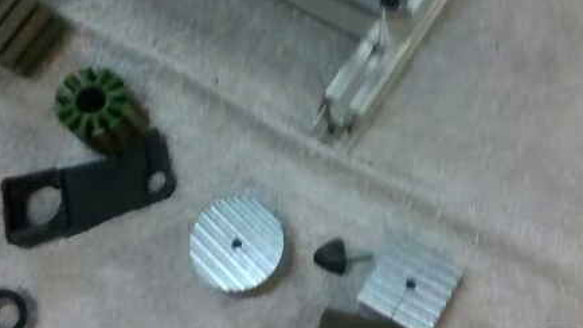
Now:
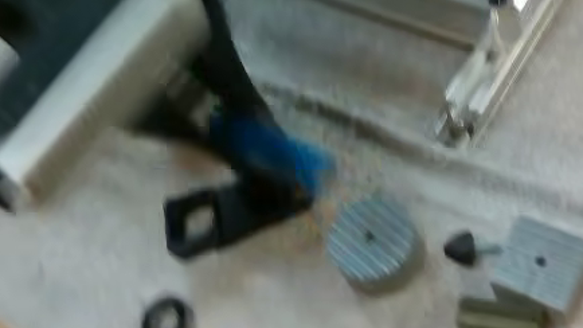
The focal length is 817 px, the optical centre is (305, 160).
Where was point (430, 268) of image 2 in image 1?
[298, 271]
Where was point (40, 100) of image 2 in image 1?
out of view
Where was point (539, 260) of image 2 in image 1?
[408, 282]
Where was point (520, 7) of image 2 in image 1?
[413, 9]
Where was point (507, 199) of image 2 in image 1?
[381, 205]
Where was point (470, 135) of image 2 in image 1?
[349, 133]
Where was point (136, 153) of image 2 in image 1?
out of view
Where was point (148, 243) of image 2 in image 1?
out of view
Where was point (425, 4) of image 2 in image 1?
out of view
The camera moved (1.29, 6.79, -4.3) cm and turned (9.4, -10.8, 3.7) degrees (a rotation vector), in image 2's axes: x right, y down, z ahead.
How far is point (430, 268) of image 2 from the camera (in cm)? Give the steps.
Match in image 1: (298, 271)
Lens distortion: small
Corrected for the turn = (298, 271) rotated by (-9.4, 10.8, -3.7) degrees = (469, 411)
Shift in y = 411 - 268 = 143 px
Pixels from centre = 411 - 160 = 251 px
Depth = (focal length * move down - pixels from centre * move ahead) / shift = (817 * 6.79 - 251 * (-4.3)) / 143 = (5547.43 - (-1079.3)) / 143 = 6626.73 / 143 = 46.3 cm
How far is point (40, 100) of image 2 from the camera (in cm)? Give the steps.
Match in image 1: out of view, so can't triangulate
Depth by eye ≈ 21.5 cm
